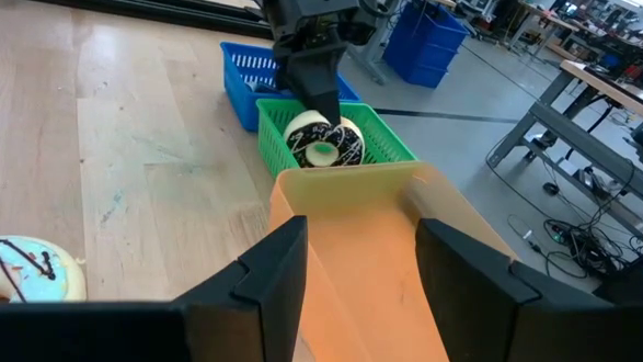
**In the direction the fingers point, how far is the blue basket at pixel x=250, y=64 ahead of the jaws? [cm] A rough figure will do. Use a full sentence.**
The blue basket at pixel x=250, y=64 lies ahead of the gripper tips, along the gripper axis, by 38 cm.

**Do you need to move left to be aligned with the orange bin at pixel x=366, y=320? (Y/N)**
N.

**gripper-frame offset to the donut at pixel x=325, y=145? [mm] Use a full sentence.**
In the tool frame, the offset from the fingertips to the donut at pixel x=325, y=145 is 11 mm left, 43 mm down and 231 mm forward.

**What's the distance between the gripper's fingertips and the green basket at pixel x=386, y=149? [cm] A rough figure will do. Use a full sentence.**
The green basket at pixel x=386, y=149 is located 31 cm from the end effector's fingertips.

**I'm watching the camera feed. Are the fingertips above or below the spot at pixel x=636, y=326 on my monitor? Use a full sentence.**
In the image, the fingertips are above the spot at pixel x=636, y=326.

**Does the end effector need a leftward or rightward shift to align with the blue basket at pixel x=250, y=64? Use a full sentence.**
To grasp the blue basket at pixel x=250, y=64, the jaws have to slide left.

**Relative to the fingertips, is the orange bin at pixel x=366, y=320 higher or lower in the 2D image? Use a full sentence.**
The orange bin at pixel x=366, y=320 is lower in the 2D image.

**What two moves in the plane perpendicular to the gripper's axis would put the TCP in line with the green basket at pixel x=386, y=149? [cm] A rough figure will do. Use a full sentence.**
To center the green basket at pixel x=386, y=149 on the tool axis, the gripper moves 6 cm right and 7 cm down.

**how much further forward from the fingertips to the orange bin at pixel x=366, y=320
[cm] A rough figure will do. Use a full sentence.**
Along the gripper's pointing direction, the orange bin at pixel x=366, y=320 lies ahead of the fingertips by 12 cm.

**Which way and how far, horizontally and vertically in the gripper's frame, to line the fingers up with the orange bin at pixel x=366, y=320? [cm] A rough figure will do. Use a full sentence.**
To center the orange bin at pixel x=366, y=320 on the tool axis, the gripper moves 2 cm right and 15 cm down.

